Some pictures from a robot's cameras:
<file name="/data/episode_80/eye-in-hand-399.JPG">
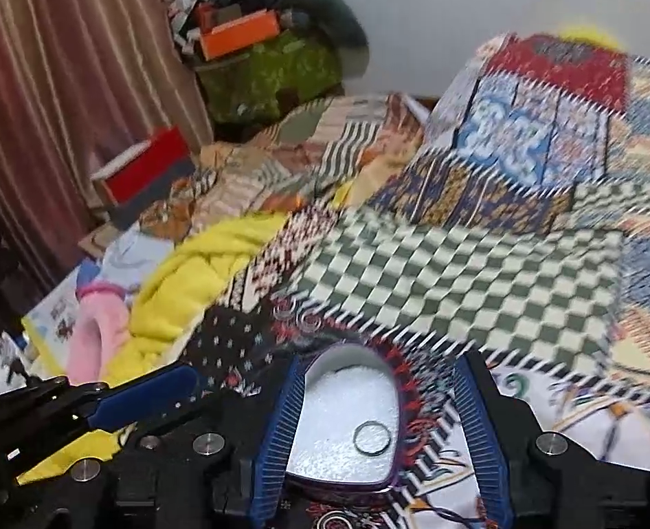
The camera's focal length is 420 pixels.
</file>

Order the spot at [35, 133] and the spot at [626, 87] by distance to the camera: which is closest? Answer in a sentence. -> That's the spot at [626, 87].
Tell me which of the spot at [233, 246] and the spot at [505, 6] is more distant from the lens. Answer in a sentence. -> The farther one is the spot at [505, 6].
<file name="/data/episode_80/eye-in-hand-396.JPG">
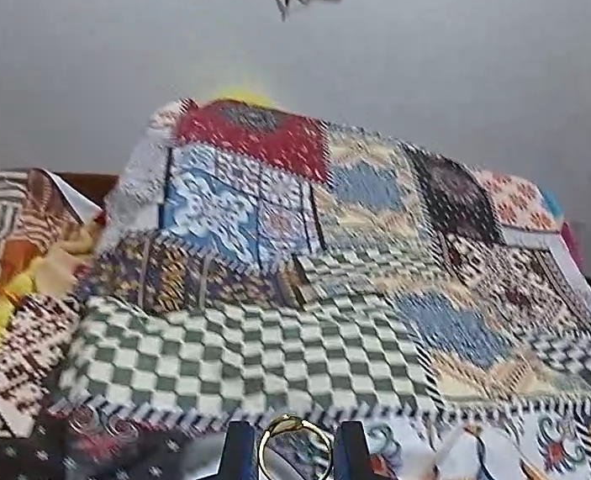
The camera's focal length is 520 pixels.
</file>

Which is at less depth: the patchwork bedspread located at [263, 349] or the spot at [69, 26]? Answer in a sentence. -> It's the patchwork bedspread located at [263, 349].
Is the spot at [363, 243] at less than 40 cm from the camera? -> nope
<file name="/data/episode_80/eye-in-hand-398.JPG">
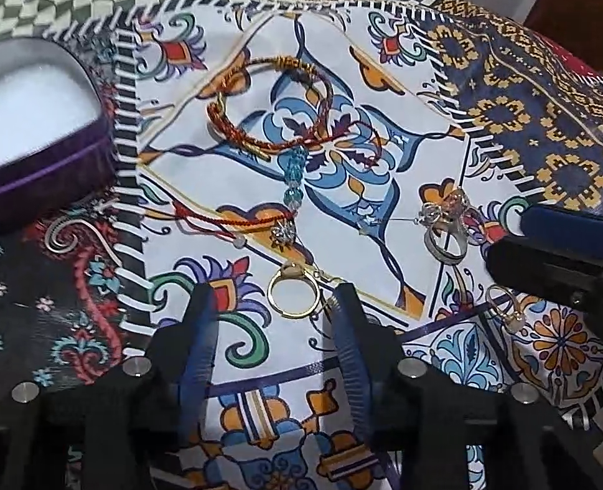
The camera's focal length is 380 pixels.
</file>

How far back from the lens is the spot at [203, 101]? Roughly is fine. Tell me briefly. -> 17 cm, roughly.
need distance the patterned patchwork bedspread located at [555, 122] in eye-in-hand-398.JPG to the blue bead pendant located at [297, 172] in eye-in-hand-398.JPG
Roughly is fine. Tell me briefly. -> Roughly 17 cm in a straight line.
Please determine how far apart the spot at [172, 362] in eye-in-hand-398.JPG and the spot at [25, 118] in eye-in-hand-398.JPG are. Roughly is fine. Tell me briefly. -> Straight line: 12 cm.
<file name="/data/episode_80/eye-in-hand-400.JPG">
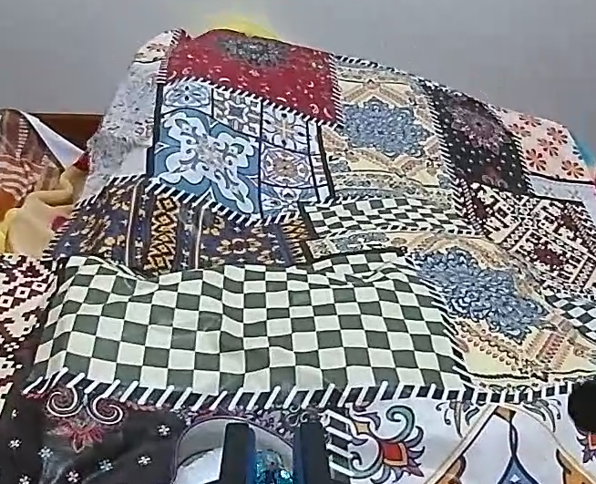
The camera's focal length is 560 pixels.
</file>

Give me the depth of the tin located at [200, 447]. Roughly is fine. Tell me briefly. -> Looks like 25 cm.
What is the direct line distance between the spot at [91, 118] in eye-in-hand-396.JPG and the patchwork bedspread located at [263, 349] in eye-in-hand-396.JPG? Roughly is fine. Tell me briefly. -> Straight line: 136 cm.
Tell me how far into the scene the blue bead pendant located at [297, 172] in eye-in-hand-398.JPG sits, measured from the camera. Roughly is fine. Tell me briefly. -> 17 cm.
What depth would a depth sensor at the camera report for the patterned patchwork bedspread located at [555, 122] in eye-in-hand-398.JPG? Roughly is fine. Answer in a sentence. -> It's roughly 19 cm from the lens.
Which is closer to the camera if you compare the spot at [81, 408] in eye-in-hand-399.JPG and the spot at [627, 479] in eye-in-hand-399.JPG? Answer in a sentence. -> It's the spot at [627, 479] in eye-in-hand-399.JPG.
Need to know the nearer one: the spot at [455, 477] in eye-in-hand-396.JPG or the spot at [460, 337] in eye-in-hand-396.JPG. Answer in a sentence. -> The spot at [455, 477] in eye-in-hand-396.JPG sits closer.
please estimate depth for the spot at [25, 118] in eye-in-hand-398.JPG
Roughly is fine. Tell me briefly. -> Roughly 12 cm.
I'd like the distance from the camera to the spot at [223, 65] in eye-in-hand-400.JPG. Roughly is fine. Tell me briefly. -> Depth: 72 cm.
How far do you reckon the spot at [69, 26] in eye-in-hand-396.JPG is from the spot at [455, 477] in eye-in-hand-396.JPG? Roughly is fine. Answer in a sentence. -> It's about 154 cm.
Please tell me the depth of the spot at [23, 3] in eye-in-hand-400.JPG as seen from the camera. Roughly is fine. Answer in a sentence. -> It's about 132 cm away.
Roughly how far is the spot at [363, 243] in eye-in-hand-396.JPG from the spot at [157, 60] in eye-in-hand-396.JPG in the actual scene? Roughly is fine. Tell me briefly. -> Roughly 106 cm.
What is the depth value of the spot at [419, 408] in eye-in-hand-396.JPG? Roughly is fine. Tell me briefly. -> 32 cm or so.
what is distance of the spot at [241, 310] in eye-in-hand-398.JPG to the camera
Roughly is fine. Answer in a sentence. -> I'd estimate 13 cm.
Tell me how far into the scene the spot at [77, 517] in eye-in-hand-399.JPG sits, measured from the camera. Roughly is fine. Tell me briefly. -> 6 cm.
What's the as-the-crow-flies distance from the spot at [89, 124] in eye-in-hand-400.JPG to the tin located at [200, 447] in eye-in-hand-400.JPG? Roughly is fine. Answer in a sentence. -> That's roughly 78 cm.
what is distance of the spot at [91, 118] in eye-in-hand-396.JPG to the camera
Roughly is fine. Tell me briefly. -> Around 149 cm.
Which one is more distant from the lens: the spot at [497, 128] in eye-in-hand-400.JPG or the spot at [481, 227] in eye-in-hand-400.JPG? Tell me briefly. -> Farther: the spot at [497, 128] in eye-in-hand-400.JPG
